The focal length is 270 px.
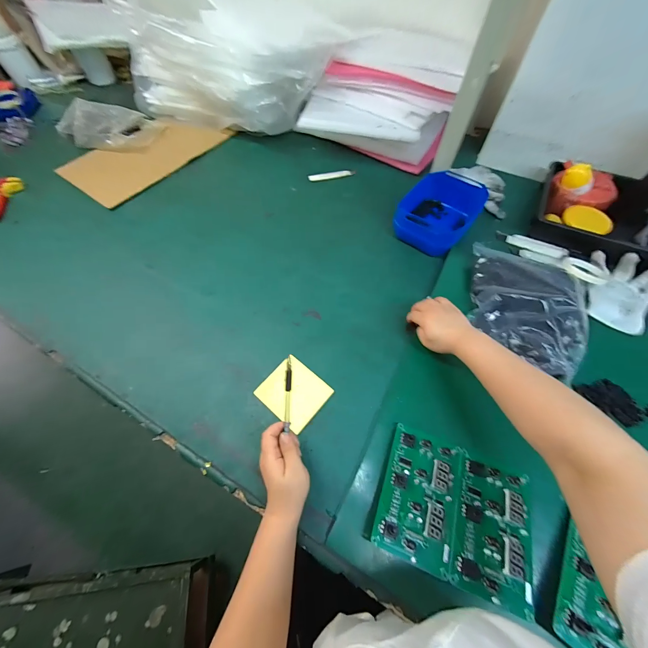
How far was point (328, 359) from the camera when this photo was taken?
516 mm

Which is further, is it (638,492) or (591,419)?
(591,419)

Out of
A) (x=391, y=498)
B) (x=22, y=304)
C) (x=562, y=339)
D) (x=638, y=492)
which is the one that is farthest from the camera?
(x=22, y=304)

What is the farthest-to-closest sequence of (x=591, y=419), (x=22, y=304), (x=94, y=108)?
1. (x=94, y=108)
2. (x=22, y=304)
3. (x=591, y=419)

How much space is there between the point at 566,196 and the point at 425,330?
51.0cm

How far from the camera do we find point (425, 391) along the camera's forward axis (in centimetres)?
49.5

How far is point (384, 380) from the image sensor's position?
49.3 centimetres

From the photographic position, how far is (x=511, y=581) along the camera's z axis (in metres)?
0.343

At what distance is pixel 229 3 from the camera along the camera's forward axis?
30.33 inches

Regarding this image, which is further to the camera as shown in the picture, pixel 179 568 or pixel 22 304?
pixel 179 568

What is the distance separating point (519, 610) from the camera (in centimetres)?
32.8

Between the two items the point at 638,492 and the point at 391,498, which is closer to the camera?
the point at 638,492

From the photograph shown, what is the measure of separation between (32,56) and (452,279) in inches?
71.32

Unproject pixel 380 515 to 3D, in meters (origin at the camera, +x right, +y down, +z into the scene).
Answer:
(0.077, 0.262, 0.376)

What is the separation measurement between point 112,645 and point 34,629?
21.8cm

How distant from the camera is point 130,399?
49.0 centimetres

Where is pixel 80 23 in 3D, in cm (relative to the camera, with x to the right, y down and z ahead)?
(-90.5, -111.8, 102.2)

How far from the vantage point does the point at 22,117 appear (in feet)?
3.202

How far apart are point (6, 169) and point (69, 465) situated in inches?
40.79

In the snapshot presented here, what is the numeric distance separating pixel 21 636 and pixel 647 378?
1.565 m

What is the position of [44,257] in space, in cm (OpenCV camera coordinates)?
(-63.9, -15.2, 62.8)

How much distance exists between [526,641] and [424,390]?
12.15 inches

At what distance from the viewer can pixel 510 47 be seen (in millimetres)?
696
